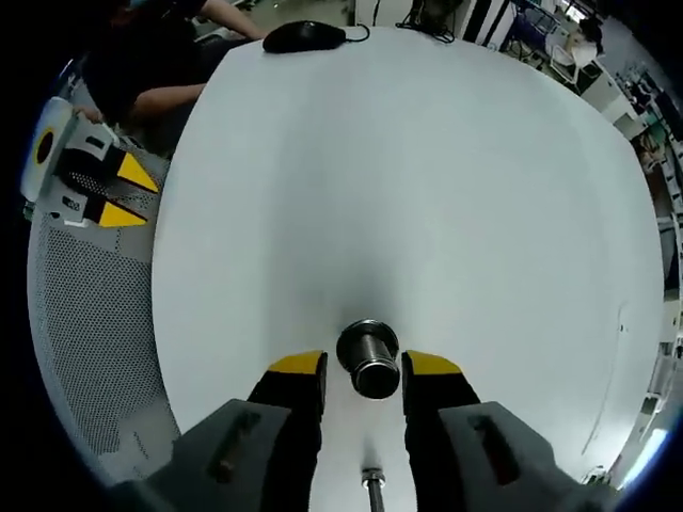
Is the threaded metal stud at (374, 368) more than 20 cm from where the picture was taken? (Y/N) N.
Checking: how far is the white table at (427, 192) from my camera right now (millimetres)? Roughly 160 mm.
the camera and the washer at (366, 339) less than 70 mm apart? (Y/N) N.
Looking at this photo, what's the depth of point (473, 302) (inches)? Roughly 5.7 in.
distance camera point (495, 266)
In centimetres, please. Roughly 15.0 cm.
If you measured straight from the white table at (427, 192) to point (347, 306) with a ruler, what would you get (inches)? Roughly 4.0 in.
